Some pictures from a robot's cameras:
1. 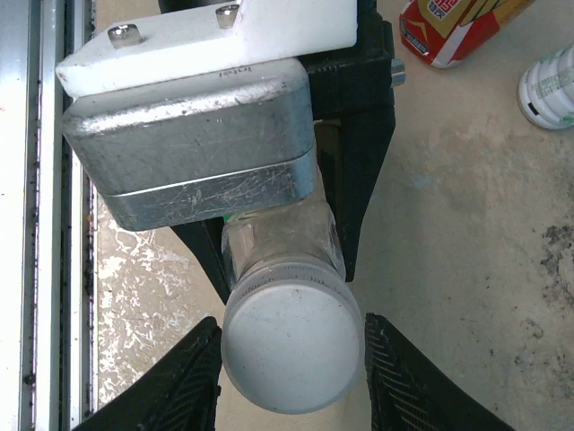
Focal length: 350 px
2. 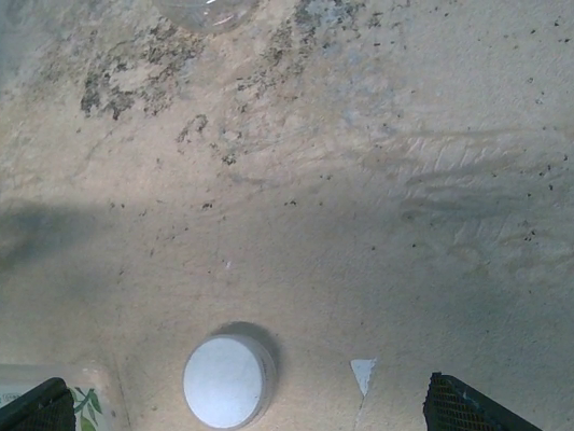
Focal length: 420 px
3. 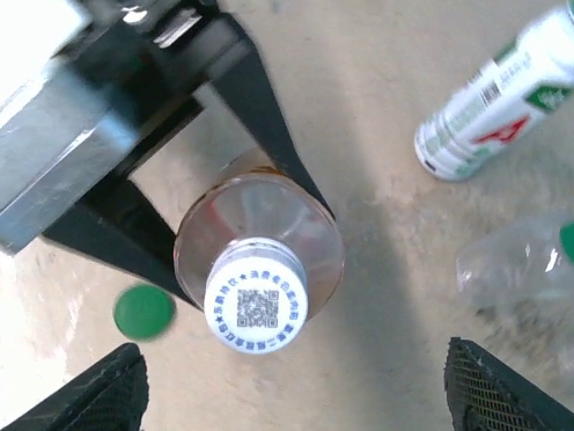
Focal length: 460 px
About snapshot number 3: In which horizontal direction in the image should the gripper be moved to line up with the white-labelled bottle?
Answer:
right
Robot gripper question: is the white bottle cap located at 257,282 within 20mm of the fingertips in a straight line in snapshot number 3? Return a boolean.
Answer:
False
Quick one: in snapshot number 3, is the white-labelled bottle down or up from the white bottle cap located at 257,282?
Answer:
up
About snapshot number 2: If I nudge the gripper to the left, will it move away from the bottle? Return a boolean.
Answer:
False
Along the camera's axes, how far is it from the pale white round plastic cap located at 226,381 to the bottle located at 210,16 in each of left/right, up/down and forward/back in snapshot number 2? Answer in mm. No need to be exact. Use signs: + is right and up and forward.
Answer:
-12, 191, 71
